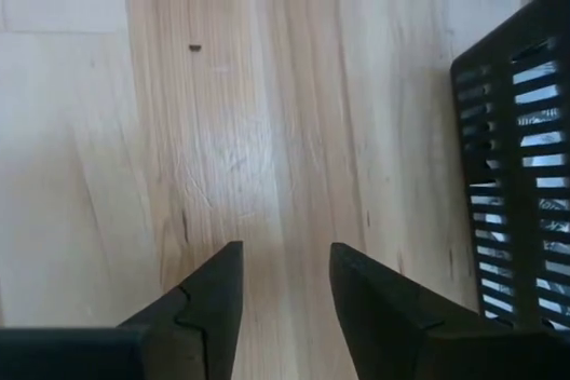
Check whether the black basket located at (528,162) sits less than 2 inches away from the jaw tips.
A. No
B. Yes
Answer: A
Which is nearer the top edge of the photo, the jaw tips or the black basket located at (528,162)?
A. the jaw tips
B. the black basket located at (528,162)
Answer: B
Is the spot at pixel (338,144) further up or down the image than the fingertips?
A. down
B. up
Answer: B
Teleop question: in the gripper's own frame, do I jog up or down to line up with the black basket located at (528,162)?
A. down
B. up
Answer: B
